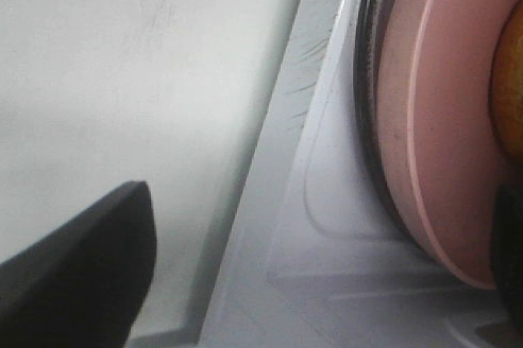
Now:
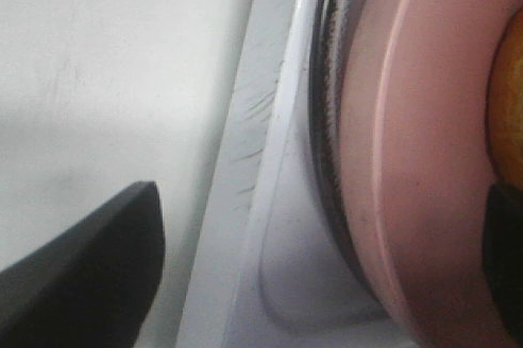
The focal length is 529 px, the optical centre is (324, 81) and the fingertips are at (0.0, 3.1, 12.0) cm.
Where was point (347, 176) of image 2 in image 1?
[382, 107]
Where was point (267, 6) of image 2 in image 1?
out of view
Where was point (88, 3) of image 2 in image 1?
out of view
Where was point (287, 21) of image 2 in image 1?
out of view
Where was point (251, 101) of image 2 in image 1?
[306, 46]
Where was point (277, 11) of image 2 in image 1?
out of view
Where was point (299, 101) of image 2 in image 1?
[346, 48]
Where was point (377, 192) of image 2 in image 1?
[410, 115]
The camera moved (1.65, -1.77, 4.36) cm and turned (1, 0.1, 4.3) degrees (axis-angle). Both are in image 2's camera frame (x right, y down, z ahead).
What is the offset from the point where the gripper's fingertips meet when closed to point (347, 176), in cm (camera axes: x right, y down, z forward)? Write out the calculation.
Same point in image 1: (382, 107)
Lens distortion: small
With the camera's turn undone = (382, 107) rotated by (-1, -0.1, -4.3) degrees = (383, 112)
Shift in y = 112 - 176 = -64 px
Pixels from centre = 112 - 81 = 31 px
Depth = (focal length · move down - pixels from centre · move ahead) / shift = (529 · (-1.77) - 31 · 4.36) / (-64) = (-936.33 - 135.16) / (-64) = -1071.49 / (-64) = 16.7 cm
Right of the camera = (x - centre x) · depth / focal length = (347 - 324) · 16.7 / 529 = 0.7 cm
Down from the camera = (y - centre y) · depth / focal length = (176 - 81) · 16.7 / 529 = 3.0 cm
Offset = (right, down, depth) - fingertips = (0.7, 3.0, 16.7) - (0.0, 3.1, 12.0) = (0.7, -0.1, 4.7) cm
If I closed now, would that point be between the fingertips? no
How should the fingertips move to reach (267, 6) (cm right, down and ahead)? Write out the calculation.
Same point in image 1: out of view, so can't triangulate
Estimated depth ≈ 19.1 cm
Right of the camera = (x - centre x) · depth / focal length = (267 - 324) · 19.1 / 529 = -2.1 cm
Down from the camera = (y - centre y) · depth / focal length = (6 - 81) · 19.1 / 529 = -2.7 cm
Offset = (right, down, depth) - fingertips = (-2.1, -2.7, 19.1) - (0.0, 3.1, 12.0) = (-2.1, -5.8, 7.1) cm
If I closed now, would that point be between the fingertips? no
